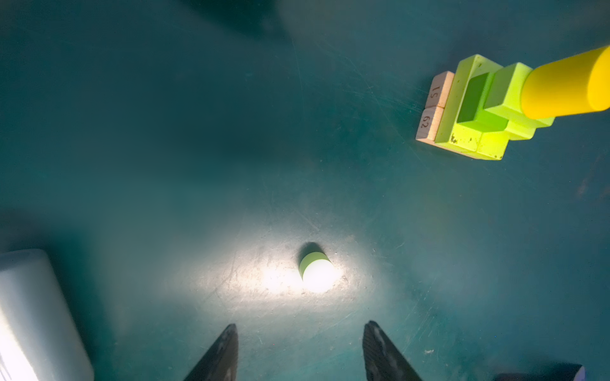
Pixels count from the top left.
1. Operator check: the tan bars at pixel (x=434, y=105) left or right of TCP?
right
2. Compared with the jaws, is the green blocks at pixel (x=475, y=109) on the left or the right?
right
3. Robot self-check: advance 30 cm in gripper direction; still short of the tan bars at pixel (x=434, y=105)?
No
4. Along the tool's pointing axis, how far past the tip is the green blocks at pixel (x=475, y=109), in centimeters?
9.8
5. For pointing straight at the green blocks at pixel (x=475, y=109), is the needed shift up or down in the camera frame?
up
